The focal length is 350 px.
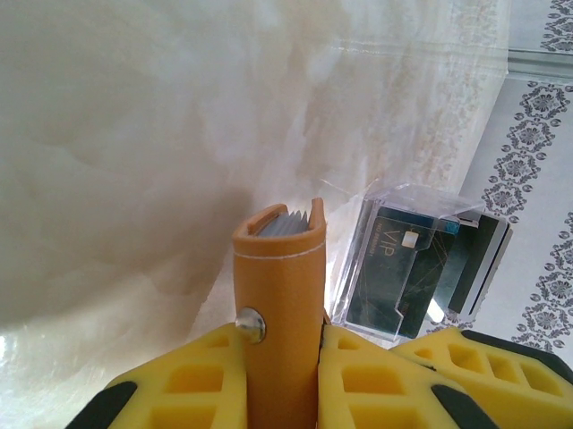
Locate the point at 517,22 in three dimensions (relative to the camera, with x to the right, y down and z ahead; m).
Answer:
(0.351, -0.290, 0.517)

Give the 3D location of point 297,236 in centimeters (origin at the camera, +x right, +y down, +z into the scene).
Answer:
(0.3, 0.3, 6.2)

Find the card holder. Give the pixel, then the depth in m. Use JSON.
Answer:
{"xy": [279, 296], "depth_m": 0.062}

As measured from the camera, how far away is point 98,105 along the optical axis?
7.6 cm

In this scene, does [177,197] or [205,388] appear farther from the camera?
[177,197]

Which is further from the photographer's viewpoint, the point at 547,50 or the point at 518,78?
the point at 518,78

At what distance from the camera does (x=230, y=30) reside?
98mm

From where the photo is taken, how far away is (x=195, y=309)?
5.09 inches

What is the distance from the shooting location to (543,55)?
1.944ft

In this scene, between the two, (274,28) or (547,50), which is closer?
(274,28)

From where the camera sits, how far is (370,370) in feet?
0.230

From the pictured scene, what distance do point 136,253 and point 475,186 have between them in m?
0.706

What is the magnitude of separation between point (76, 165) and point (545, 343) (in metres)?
0.768

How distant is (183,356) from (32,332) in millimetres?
39

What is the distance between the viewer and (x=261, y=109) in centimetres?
12.1

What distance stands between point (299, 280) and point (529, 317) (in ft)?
2.391

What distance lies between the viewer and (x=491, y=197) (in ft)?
2.147

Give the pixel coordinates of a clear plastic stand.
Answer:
[407,269]

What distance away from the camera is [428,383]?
2.48 inches
